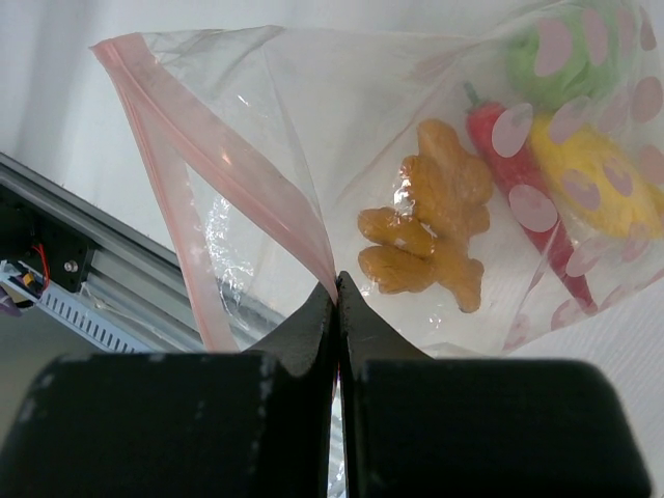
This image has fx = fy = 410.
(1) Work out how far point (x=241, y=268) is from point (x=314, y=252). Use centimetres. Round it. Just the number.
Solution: 28
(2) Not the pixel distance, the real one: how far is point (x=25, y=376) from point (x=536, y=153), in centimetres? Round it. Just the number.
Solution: 64
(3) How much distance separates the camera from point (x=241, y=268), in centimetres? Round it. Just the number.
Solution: 41
